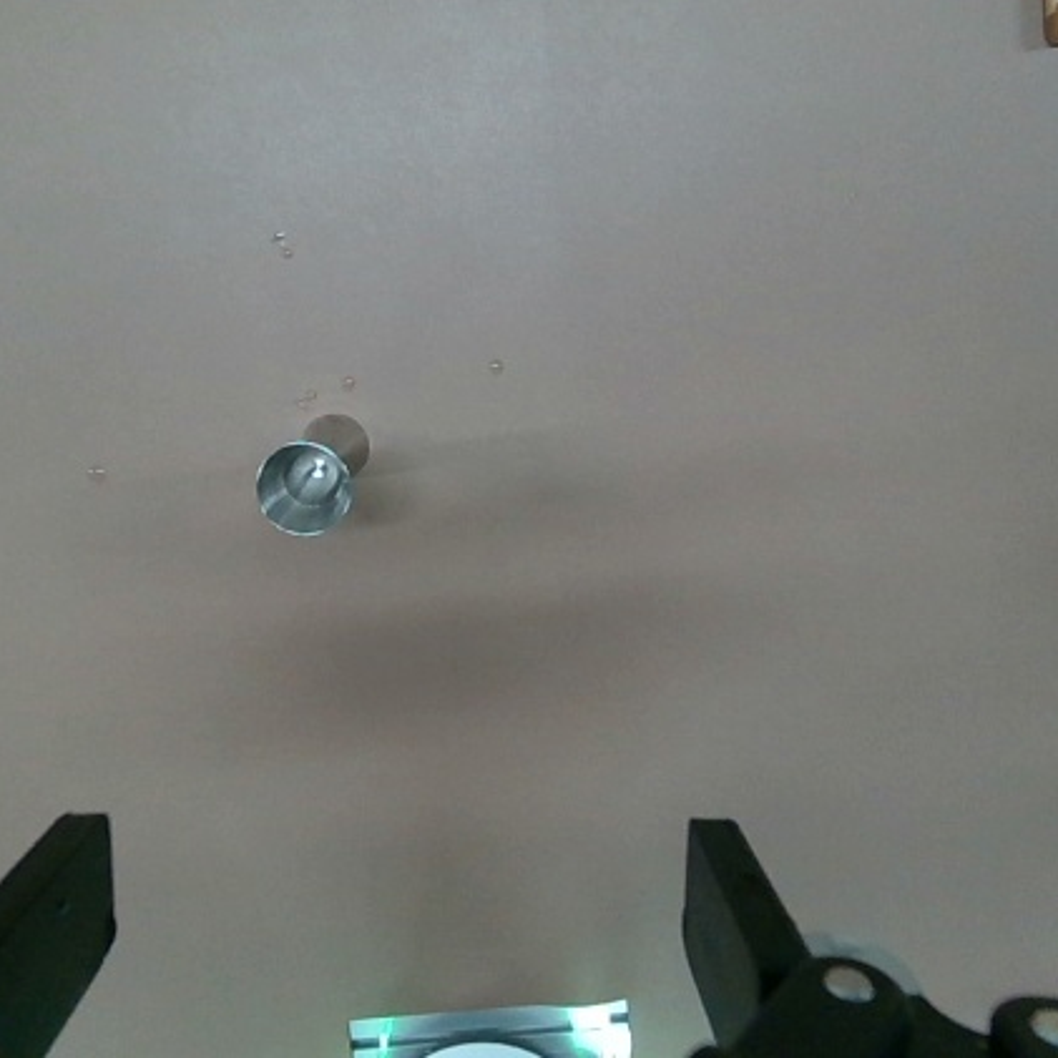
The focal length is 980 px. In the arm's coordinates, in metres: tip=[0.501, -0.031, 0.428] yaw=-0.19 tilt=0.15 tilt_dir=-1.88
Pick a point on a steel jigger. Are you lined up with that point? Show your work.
Steel jigger: pixel (310, 483)
Where the gripper would land: (462, 400)
Error right in the image ≈ -0.076 m
Error up in the image ≈ -0.025 m
Image right, in the arm's axes = (cos(yaw), sin(yaw)) = (cos(-0.19), sin(-0.19)) = (0.982, -0.189)
Image up, in the arm's axes = (-sin(yaw), cos(yaw)) = (0.189, 0.982)
Move = error right · image right + error up · image up = -0.076 · (0.982, -0.189) + (-0.025) · (0.189, 0.982) = (-0.079, -0.010) m
Target = tip + move = (0.501, -0.031) + (-0.079, -0.010) = (0.422, -0.041) m
Length of the move = √((-0.079)² + (-0.010)²) = 0.080 m
Lined up (within 0.02 m)? 0.080 ≥ 0.02, so no
